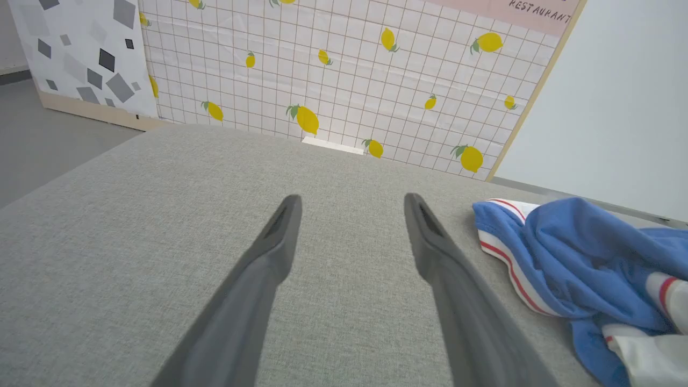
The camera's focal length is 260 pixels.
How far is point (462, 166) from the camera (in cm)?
93.8
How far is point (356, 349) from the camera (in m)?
0.171
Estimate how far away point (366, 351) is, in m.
0.171
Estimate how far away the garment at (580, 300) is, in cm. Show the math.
Real size: about 13.0 cm
Opposite edges: (580, 199), (580, 360)
Size in the image = 360 - 199 = 161 px
Depth = focal length * real size / size in the image = 260 * 13.0 / 161 = 21.0 cm
